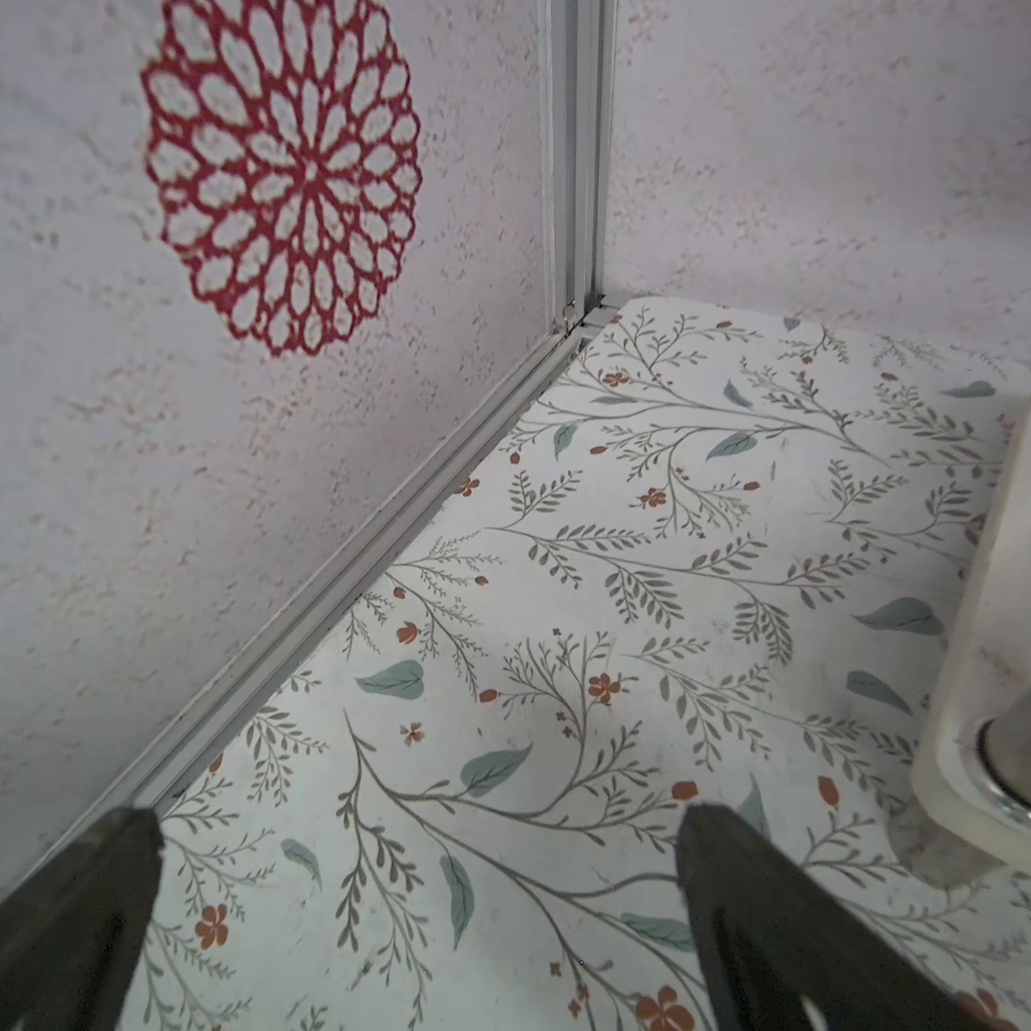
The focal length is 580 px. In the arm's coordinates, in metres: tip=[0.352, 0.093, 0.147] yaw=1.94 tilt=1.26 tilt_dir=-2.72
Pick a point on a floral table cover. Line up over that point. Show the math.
Floral table cover: at (658, 620)
Spot straight below the gripper: (501, 984)
Error right in the image ~ 0.083 m
Error up in the image ~ 0.124 m
Image right, in the arm's axes = (cos(yaw), sin(yaw)) = (cos(1.94), sin(1.94)) = (-0.361, 0.933)
Image up, in the arm's axes = (-sin(yaw), cos(yaw)) = (-0.933, -0.361)
Move = error right * image right + error up * image up = 0.083 * (-0.361, 0.933) + 0.124 * (-0.933, -0.361) = (-0.146, 0.033) m
Goal = tip + move = (0.352, 0.093) + (-0.146, 0.033) = (0.206, 0.126) m
Distance to move = sqrt((-0.146)**2 + 0.033**2) = 0.150 m
Lined up before moving (within 0.02 m)? 0.150 >= 0.02, so no
